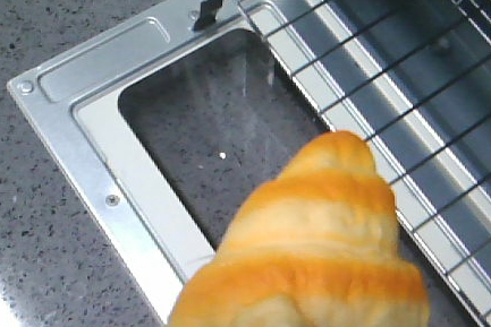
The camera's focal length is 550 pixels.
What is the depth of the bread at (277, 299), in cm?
12.9
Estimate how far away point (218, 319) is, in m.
0.120
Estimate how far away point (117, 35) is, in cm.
30.2
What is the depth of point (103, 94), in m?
0.291
